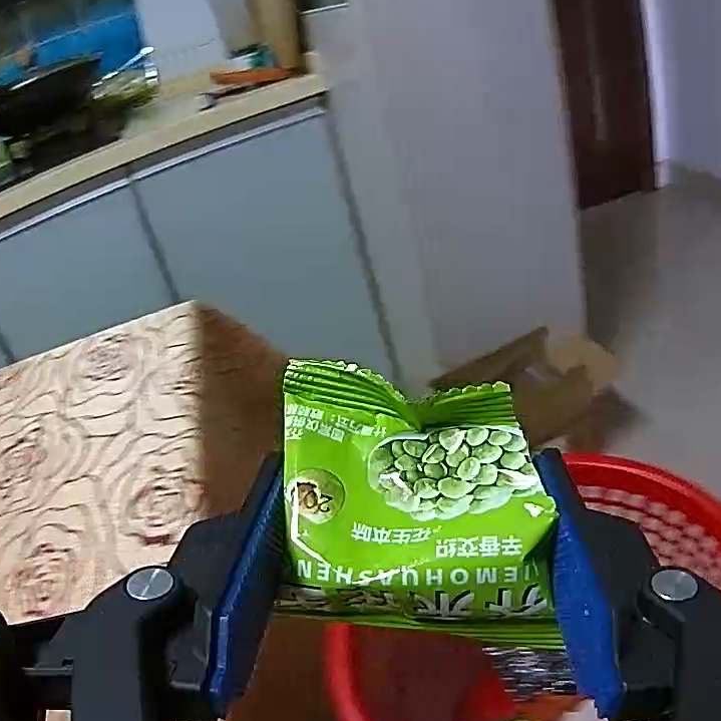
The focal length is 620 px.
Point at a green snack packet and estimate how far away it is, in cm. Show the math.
Position in the image: (418, 492)
Opposite edges: (284, 489), (546, 493)
Size in the image = sqrt((546 - 284)^2 + (493 - 489)^2) = 262 px
Real size ≈ 4.5 cm
Distance = focal length * real size / size in the image = 620 * 4.5 / 262 = 10.6 cm
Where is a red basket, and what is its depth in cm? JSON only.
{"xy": [708, 512], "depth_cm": 27.1}
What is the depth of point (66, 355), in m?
0.536
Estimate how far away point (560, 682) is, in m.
0.335
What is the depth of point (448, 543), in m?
0.095
